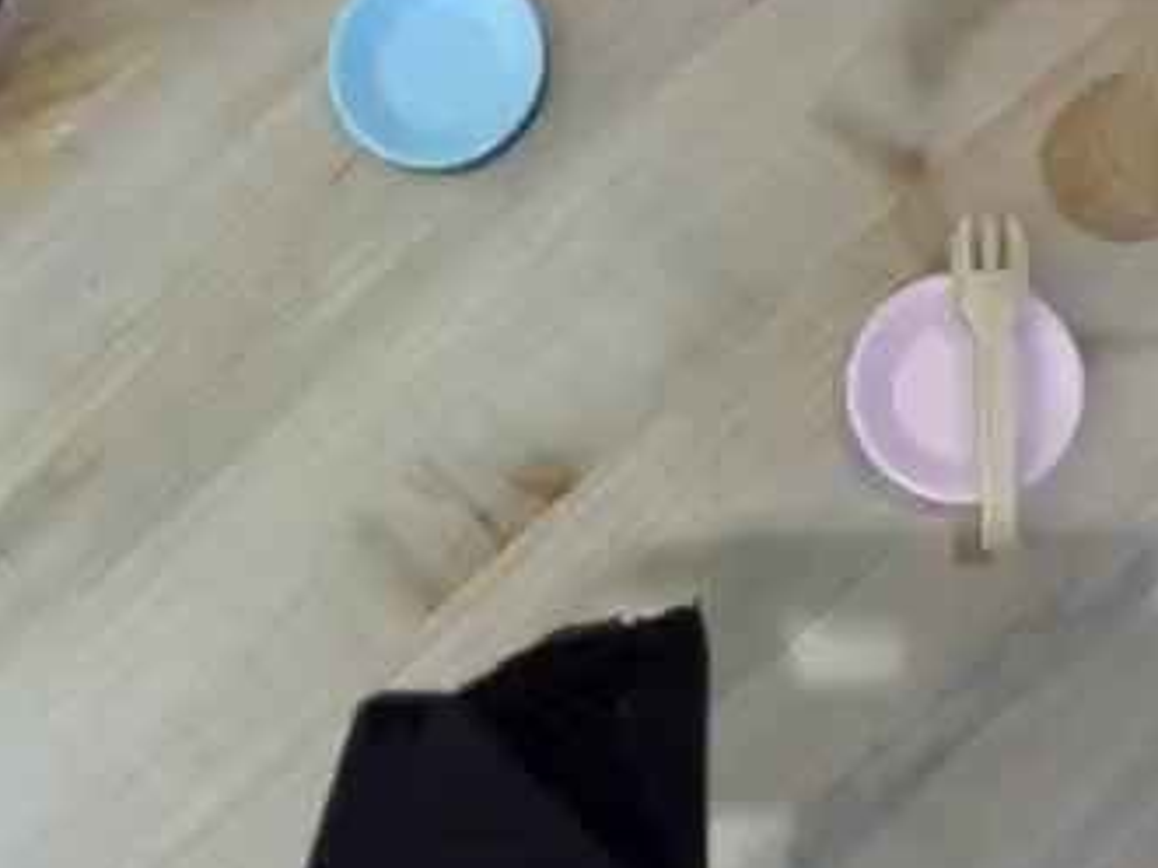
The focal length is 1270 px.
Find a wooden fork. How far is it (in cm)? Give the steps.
Location: (988, 239)
Edge pixels: (990, 218), (990, 551)
Span in the image = 551 − 218 = 333 px
Real span ≈ 11.6 cm
Distance = focal length × real span / span in the image = 1270 × 11.6 / 333 = 44.2 cm
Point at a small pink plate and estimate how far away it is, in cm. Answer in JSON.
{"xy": [911, 407], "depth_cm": 44.0}
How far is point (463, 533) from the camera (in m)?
0.45
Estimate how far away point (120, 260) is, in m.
0.47
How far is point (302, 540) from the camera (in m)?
0.46
